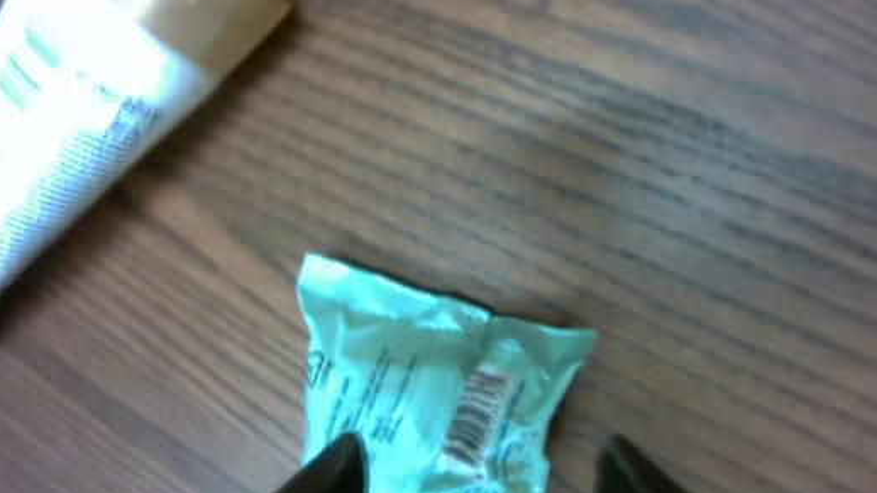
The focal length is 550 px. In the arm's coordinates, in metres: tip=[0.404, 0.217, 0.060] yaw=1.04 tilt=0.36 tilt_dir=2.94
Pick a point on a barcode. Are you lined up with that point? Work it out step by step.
Barcode: at (486, 393)
Where the gripper would land: (502, 380)
Error right in the picture: about -0.004 m
Error up in the picture: about -0.003 m
Picture right, in the arm's axes = (cos(yaw), sin(yaw)) = (cos(1.04), sin(1.04)) = (0.506, 0.862)
Picture up, in the arm's axes = (-sin(yaw), cos(yaw)) = (-0.862, 0.506)
Move = error right * picture right + error up * picture up = -0.004 * (0.506, 0.862) + (-0.003) * (-0.862, 0.506) = (0.001, -0.005) m
Goal = tip + move = (0.404, 0.217) + (0.001, -0.005) = (0.405, 0.212) m
Distance to move = sqrt(0.001^2 + (-0.005)^2) = 0.005 m
Lined up (within 0.02 m)? 0.005 < 0.02, so yes
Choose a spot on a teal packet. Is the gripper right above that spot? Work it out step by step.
Teal packet: at (441, 376)
Where the gripper would land: (502, 380)
Error right in the picture: about -0.016 m
Error up in the picture: about 0.001 m
Picture right, in the arm's axes = (cos(yaw), sin(yaw)) = (cos(1.04), sin(1.04)) = (0.506, 0.862)
Picture up, in the arm's axes = (-sin(yaw), cos(yaw)) = (-0.862, 0.506)
Move = error right * picture right + error up * picture up = -0.016 * (0.506, 0.862) + 0.001 * (-0.862, 0.506) = (-0.009, -0.013) m
Goal = tip + move = (0.404, 0.217) + (-0.009, -0.013) = (0.395, 0.204) m
Distance to move = sqrt((-0.009)^2 + (-0.013)^2) = 0.016 m
Lined up (within 0.02 m)? 0.016 < 0.02, so yes
